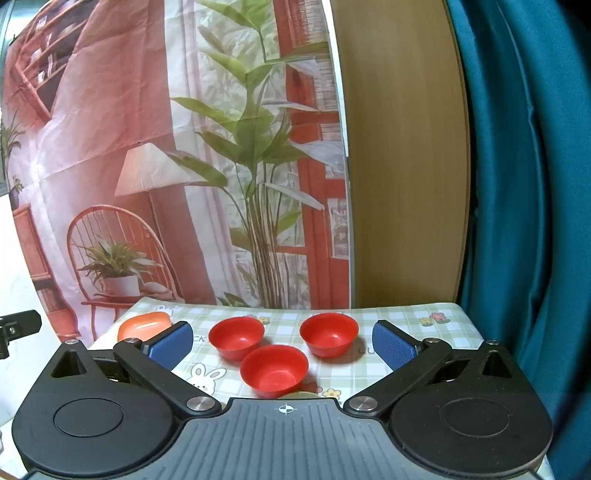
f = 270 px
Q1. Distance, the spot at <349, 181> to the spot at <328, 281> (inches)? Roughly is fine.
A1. 10

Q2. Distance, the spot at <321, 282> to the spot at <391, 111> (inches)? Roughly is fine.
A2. 18

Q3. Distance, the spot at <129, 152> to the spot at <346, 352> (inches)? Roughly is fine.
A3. 28

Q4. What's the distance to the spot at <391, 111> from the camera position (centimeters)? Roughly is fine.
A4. 54

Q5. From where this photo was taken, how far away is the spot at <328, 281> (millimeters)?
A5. 698

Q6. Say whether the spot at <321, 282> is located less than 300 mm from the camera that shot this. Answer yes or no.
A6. No.

